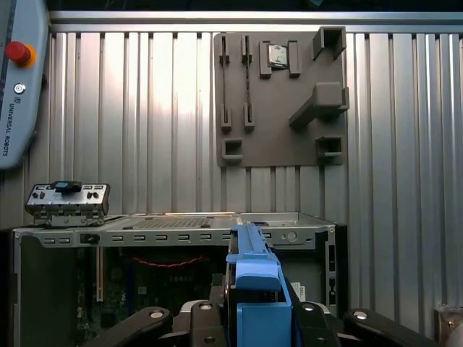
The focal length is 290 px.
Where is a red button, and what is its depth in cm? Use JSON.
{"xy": [18, 53], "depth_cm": 40.8}
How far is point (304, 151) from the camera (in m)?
0.455
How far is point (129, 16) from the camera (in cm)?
46.6
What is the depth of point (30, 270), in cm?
32.9
